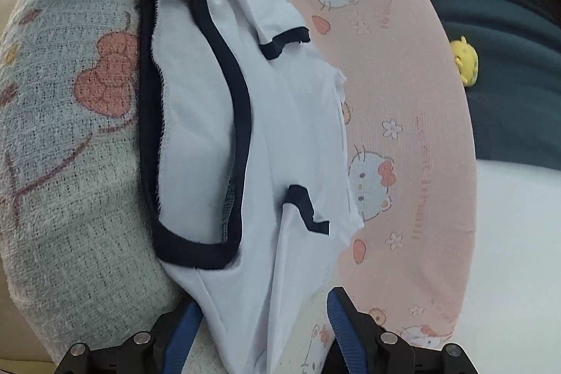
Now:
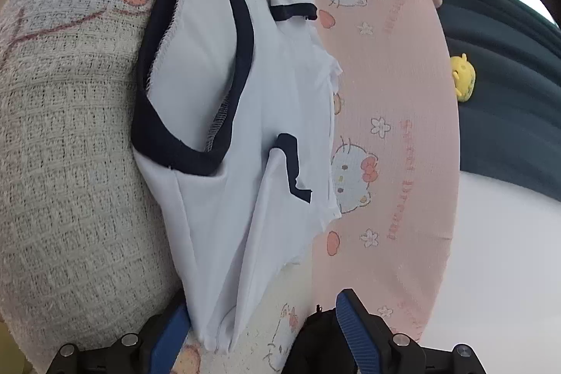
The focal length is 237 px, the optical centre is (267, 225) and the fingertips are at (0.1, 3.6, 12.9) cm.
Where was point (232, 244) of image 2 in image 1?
[259, 301]
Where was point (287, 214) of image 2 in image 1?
[307, 249]
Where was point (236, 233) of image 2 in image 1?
[260, 291]
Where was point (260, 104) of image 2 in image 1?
[267, 156]
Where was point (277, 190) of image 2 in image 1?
[295, 236]
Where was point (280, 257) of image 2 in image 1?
[305, 289]
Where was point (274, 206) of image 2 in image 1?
[294, 250]
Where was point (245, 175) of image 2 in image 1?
[262, 240]
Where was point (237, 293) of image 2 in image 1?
[266, 339]
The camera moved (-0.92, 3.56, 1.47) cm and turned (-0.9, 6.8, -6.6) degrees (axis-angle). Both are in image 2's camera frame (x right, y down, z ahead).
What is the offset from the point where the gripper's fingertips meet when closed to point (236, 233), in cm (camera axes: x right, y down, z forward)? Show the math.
Match in image 1: (260, 291)
Lens distortion: small
Without the rotation = (260, 291) rotated by (0.9, -6.8, 6.6) degrees = (224, 285)
Shift in y = 285 − 233 = 52 px
Pixels from centre = 285 − 225 = 60 px
Depth = (focal length × move down − pixels from centre × move ahead) / shift = (237 × 3.56 − 60 × 1.47) / 52 = (843.72 − 88.2) / 52 = 755.52 / 52 = 14.5 cm
Right of the camera = (x − centre x) × depth / focal length = (236 − 267) × 14.5 / 237 = -1.9 cm
Down from the camera = (y − centre y) × depth / focal length = (233 − 225) × 14.5 / 237 = 0.5 cm
Offset = (right, down, depth) − fingertips = (-1.9, 0.5, 14.5) − (0.1, 3.6, 12.9) = (-2.0, -3.1, 1.6) cm
Between the fingers? no
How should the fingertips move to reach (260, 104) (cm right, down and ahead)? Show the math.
Match in image 1: (267, 156)
Lens distortion: too large to triangulate
Depth by eye ≈ 14.7 cm
Right of the camera ≈ -0.5 cm
Down from the camera ≈ -8.4 cm
Offset = (right, down, depth) − fingertips = (-0.5, -8.4, 14.7) − (0.1, 3.6, 12.9) = (-0.6, -12.0, 1.8) cm
Between the fingers? no
